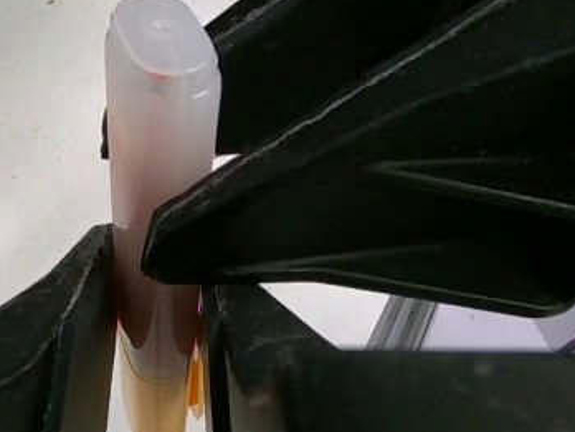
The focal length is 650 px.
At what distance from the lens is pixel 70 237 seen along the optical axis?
0.31m

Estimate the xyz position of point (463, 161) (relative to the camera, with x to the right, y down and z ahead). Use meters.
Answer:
(0.026, -0.008, 0.102)

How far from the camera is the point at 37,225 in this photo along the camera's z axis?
29.6cm

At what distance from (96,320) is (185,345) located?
0.03 metres

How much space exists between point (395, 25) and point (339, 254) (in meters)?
0.04

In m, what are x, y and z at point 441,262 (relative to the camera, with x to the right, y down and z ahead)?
(0.026, 0.008, 0.120)

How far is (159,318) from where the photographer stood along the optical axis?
12.6 cm

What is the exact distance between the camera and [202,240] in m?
0.10

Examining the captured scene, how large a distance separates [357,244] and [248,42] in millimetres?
38

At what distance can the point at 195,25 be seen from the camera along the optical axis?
0.09m

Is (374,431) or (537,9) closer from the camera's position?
(374,431)

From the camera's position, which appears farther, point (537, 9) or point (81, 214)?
point (81, 214)

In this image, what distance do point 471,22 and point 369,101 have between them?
18mm

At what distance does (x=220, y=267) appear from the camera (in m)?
0.11

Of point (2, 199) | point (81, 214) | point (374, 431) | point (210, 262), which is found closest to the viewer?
point (374, 431)

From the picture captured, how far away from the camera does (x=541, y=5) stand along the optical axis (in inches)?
3.52

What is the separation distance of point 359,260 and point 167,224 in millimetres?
35

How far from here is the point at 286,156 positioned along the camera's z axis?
0.09 metres

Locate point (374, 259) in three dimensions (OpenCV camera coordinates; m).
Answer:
(0.014, 0.007, 0.115)

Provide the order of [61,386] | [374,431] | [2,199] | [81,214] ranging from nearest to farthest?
[374,431] < [61,386] < [2,199] < [81,214]

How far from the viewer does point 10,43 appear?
1.022ft

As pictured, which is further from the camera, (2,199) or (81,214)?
(81,214)
